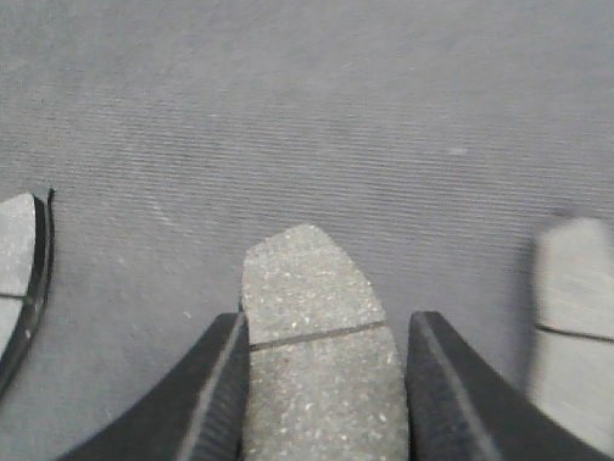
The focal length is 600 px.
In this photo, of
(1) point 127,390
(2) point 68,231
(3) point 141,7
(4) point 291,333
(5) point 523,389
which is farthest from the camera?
(3) point 141,7

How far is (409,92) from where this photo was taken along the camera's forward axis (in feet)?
0.946

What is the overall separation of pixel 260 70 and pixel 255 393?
0.220 meters

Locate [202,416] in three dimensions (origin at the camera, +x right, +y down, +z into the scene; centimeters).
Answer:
(-1.4, 2.4, 8.1)

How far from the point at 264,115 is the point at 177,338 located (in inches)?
4.47

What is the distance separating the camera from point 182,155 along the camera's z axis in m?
0.295

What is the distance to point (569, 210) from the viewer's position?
257mm

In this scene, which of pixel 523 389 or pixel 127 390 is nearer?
pixel 523 389

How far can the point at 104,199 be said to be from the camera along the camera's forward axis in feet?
0.962

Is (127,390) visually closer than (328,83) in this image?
Yes

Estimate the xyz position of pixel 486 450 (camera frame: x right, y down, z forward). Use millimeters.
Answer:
(21, 26, 71)

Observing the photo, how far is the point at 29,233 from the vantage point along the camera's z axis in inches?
11.14

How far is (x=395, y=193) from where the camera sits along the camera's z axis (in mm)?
272

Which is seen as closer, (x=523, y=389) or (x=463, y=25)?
(x=523, y=389)

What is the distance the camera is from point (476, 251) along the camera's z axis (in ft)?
0.845

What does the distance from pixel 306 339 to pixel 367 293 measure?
2.2 centimetres

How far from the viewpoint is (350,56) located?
0.300 metres

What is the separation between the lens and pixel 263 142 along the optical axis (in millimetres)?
291

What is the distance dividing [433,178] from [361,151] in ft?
0.118

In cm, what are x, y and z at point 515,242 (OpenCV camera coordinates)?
(9.0, 0.5, 25.6)

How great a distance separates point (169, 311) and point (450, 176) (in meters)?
0.139

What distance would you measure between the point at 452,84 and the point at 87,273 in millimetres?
193

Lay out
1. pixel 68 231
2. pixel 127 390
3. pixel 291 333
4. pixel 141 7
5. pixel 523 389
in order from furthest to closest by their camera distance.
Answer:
1. pixel 141 7
2. pixel 68 231
3. pixel 127 390
4. pixel 523 389
5. pixel 291 333
